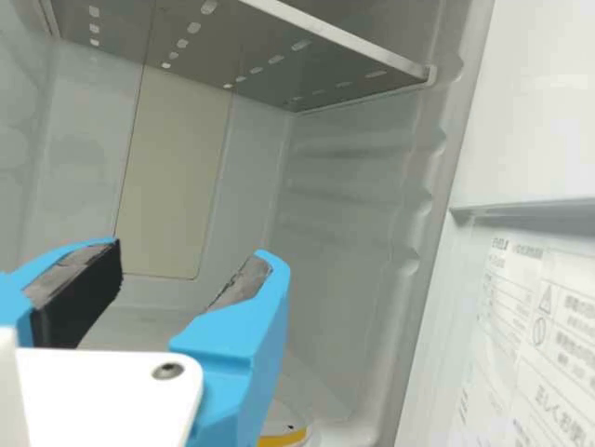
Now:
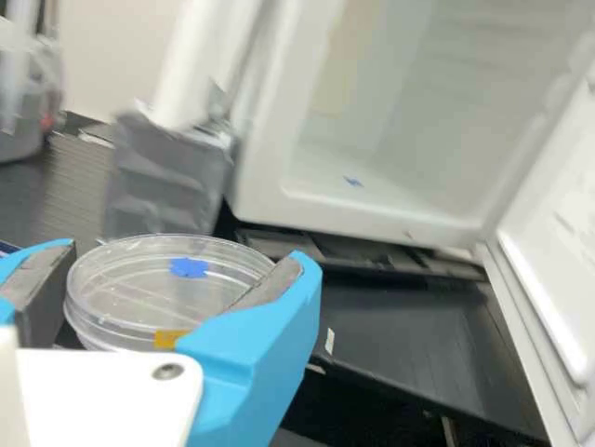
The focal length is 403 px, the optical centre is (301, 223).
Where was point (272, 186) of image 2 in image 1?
out of view
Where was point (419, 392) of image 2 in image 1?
out of view
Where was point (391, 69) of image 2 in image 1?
[253, 213]
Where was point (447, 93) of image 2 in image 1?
[312, 236]
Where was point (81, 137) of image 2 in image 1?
out of view
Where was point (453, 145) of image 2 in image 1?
[326, 305]
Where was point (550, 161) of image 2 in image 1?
[434, 337]
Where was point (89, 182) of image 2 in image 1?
out of view
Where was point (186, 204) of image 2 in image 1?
out of view
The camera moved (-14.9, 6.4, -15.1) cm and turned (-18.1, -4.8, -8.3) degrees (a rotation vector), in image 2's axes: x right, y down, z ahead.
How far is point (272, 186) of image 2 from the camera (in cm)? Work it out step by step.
Match in image 1: out of view, so can't triangulate
Depth by eye ≈ 37.5 cm
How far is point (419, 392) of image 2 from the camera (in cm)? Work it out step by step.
Match in image 1: out of view, so can't triangulate
Depth by eye ≈ 31.0 cm
